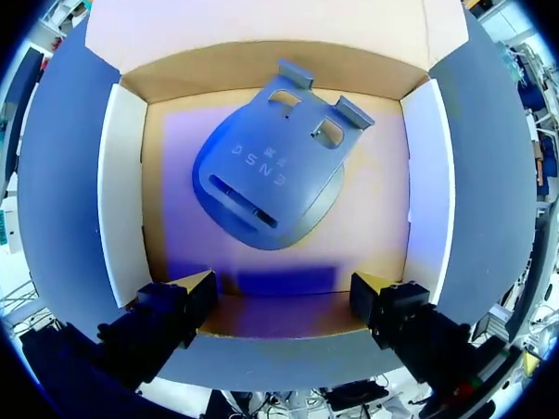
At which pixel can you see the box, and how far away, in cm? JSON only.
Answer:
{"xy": [120, 192], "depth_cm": 9.5}

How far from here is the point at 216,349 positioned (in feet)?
0.40

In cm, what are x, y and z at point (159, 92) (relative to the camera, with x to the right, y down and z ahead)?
(-8.0, -7.7, 9.5)

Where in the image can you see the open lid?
(256, 15)

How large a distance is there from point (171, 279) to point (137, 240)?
0.04m

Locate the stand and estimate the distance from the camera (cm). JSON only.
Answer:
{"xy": [269, 172], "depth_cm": 9.1}

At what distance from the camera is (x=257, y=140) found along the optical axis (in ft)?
0.29

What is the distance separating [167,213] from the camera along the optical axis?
0.11 m

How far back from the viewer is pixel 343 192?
110mm

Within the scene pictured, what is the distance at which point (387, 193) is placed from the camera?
11.0cm

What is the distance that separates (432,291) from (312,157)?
0.340 ft

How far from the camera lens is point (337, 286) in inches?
4.56

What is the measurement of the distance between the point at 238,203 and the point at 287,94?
0.07m

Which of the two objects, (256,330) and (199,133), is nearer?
(256,330)

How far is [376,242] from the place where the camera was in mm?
113

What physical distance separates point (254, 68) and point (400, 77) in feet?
0.29

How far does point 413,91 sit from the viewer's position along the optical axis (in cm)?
8.6

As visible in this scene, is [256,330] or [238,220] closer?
[256,330]

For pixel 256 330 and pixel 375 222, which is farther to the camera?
pixel 375 222

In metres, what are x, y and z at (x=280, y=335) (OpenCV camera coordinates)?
(0.000, 0.063, 0.083)
